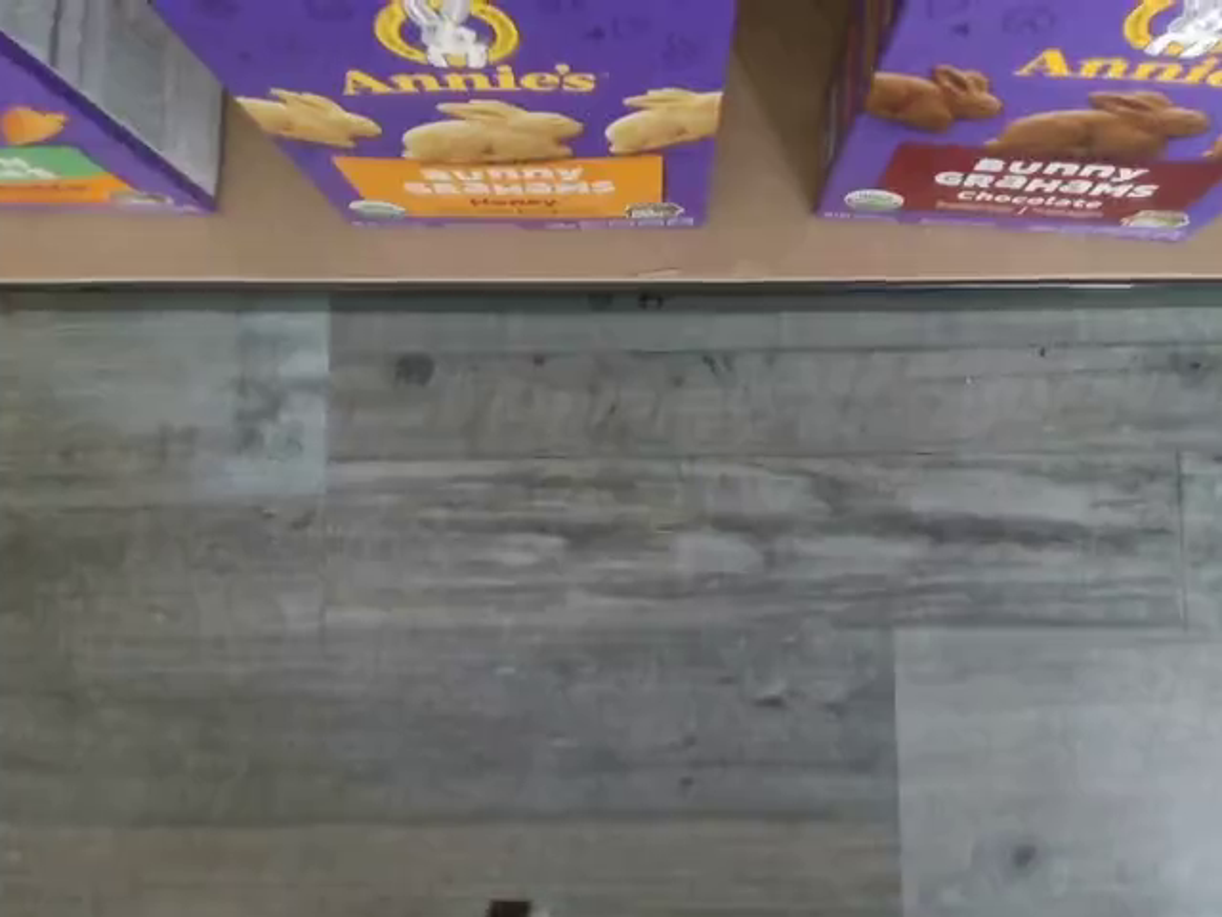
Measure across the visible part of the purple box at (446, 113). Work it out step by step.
Real size ≈ 13.4 cm
Edge pixels: (251, 113), (718, 113)
Size in pixels = 718 - 251 = 467 px
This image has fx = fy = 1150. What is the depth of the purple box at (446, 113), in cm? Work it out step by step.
Distance = focal length × real size / size in pixels = 1150 × 13.4 / 467 = 33.0 cm
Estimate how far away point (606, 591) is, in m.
0.50
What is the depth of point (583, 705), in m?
0.50
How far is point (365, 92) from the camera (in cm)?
31.2
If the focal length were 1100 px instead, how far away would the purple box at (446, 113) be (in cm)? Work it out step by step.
Distance = focal length × real size / size in pixels = 1100 × 13.4 / 467 = 31.6 cm
